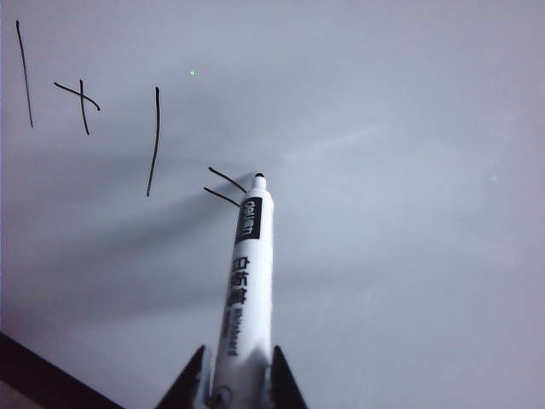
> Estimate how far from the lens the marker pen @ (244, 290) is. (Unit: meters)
The marker pen @ (244, 290) sits about 0.118 meters away.
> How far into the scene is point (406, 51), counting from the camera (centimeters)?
Close to 14.9 centimeters.
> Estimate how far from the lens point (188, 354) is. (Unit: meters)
Looks like 0.308 meters.
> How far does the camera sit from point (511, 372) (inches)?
It's roughly 7.8 inches from the lens.
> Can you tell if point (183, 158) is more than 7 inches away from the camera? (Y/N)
Y
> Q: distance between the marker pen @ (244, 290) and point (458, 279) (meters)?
My estimate is 0.117 meters.
